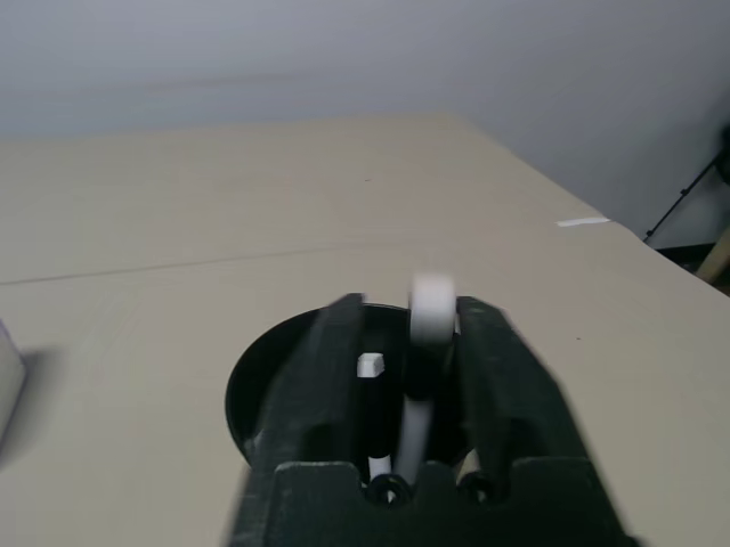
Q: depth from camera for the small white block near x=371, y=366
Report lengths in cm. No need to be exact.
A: 16 cm.
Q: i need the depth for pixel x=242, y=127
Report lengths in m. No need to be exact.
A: 0.91 m.
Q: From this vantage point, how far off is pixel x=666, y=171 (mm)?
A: 1384 mm.
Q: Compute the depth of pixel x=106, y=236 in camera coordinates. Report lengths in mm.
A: 503 mm.
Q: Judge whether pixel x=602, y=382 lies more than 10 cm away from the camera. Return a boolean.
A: True
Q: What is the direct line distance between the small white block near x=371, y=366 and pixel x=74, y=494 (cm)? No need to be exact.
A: 19 cm.
